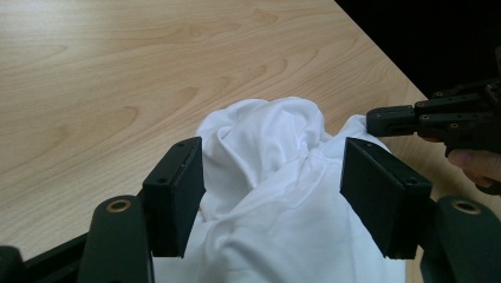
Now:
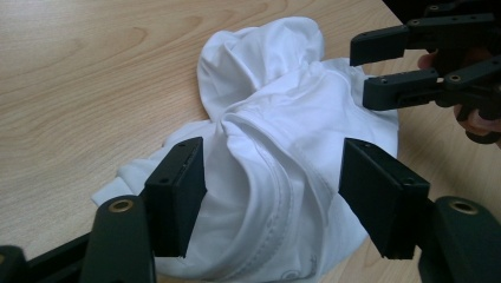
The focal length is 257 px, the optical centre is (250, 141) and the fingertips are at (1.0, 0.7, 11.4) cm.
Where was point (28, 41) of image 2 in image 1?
[11, 135]
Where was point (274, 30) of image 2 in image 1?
[271, 116]
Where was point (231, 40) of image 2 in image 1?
[225, 126]
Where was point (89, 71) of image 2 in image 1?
[72, 163]
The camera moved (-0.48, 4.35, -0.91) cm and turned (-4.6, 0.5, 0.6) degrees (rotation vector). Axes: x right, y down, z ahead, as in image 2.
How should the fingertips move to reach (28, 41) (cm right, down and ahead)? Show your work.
Same point in image 1: (11, 135)
Lens distortion: small
Without the rotation = (11, 135) rotated by (4.6, -0.5, -0.6) degrees = (5, 117)
Parallax in y = 117 - 41 = 76 px
Pixels from centre = 117 - 141 = -24 px
Depth = (focal length × move down - pixels from centre × move ahead) / parallax = (257 × 4.35 - (-24) × (-0.91)) / 76 = (1117.95 - 21.84) / 76 = 1096.11 / 76 = 14.4 cm
Right of the camera = (x - centre x) × depth / focal length = (28 - 250) × 14.4 / 257 = -12.4 cm
Down from the camera = (y - centre y) × depth / focal length = (41 - 141) × 14.4 / 257 = -5.6 cm
Offset = (right, down, depth) - fingertips = (-12.4, -5.6, 14.4) - (1.0, 0.7, 11.4) = (-13.4, -6.3, 3.0) cm
If I closed now, would that point be between the fingertips? no
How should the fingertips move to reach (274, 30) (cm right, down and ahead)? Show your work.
Same point in image 1: (271, 116)
Lens distortion: small
Without the rotation = (271, 116) rotated by (4.6, -0.5, -0.6) degrees = (269, 95)
Parallax in y = 95 - 30 = 65 px
Pixels from centre = 95 - 141 = -46 px
Depth = (focal length × move down - pixels from centre × move ahead) / parallax = (257 × 4.35 - (-46) × (-0.91)) / 65 = (1117.95 - 41.86) / 65 = 1076.09 / 65 = 16.6 cm
Right of the camera = (x - centre x) × depth / focal length = (274 - 250) × 16.6 / 257 = 1.6 cm
Down from the camera = (y - centre y) × depth / focal length = (30 - 141) × 16.6 / 257 = -7.2 cm
Offset = (right, down, depth) - fingertips = (1.6, -7.2, 16.6) - (1.0, 0.7, 11.4) = (0.6, -7.9, 5.2) cm
If I closed now, would that point be between the fingertips? no
